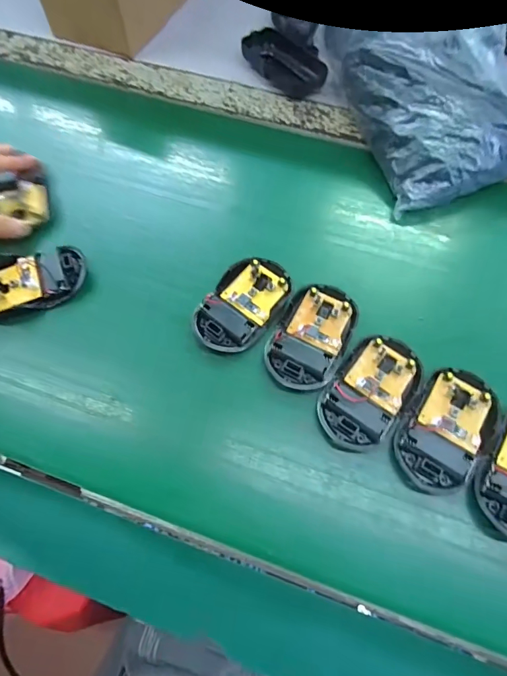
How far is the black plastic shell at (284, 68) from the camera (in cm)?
46.4
